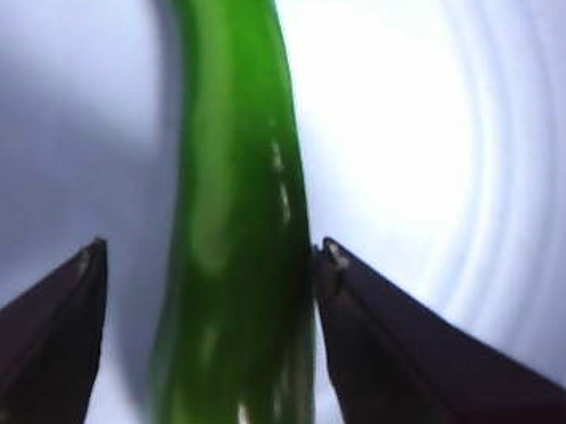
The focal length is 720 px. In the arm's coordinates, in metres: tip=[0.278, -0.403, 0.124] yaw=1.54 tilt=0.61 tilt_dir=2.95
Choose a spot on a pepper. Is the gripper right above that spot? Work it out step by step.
Pepper: pixel (226, 197)
Going straight down, the gripper lands at: (202, 269)
Error right in the picture: about 0.006 m
Error up in the picture: about 0.015 m
Picture right, in the arm's axes = (cos(yaw), sin(yaw)) = (cos(1.54), sin(1.54)) = (0.031, 1.000)
Picture up, in the arm's axes = (-sin(yaw), cos(yaw)) = (-1.000, 0.031)
Move = error right * picture right + error up * picture up = 0.006 * (0.031, 1.000) + 0.015 * (-1.000, 0.031) = (-0.015, 0.006) m
New position = tip + move = (0.278, -0.403) + (-0.015, 0.006) = (0.263, -0.397) m
Distance to move = sqrt((-0.015)^2 + 0.006^2) = 0.016 m
Lined up (within 0.02 m)? 0.016 < 0.02, so yes
